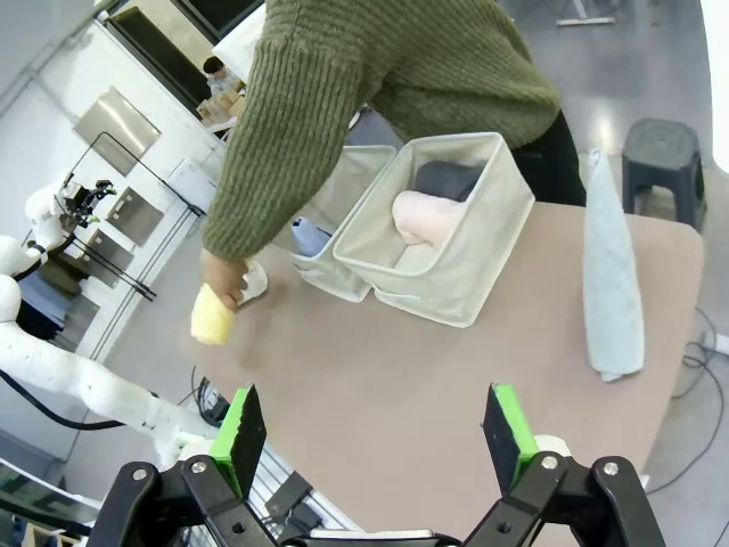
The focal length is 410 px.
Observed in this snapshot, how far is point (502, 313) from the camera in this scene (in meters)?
0.59

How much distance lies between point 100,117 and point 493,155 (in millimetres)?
4254

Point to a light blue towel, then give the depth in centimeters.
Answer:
[609, 274], 41.4 centimeters

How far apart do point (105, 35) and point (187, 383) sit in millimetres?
3565

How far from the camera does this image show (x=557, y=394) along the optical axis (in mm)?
480

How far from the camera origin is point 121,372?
3448mm

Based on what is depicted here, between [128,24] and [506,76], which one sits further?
[128,24]

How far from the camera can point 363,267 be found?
61.6 centimetres

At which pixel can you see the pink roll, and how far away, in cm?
[427,217], 69.1 cm

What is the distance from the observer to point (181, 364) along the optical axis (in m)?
2.83

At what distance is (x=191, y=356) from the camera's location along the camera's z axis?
3.433 ft

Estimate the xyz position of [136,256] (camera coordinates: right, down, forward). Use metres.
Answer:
(-2.452, -0.280, 3.964)

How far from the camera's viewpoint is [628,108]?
5.783 ft

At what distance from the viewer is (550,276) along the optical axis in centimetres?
57.9

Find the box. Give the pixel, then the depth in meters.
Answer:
(456, 299), 0.579 meters

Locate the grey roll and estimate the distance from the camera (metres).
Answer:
(448, 177), 0.703 metres

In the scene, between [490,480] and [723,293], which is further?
[723,293]

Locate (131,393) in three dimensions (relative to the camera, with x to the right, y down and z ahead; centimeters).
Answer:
(-58.2, 27.5, 89.3)

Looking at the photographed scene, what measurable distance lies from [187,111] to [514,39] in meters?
4.20

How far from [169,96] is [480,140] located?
4.22m

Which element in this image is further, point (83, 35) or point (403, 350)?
point (83, 35)
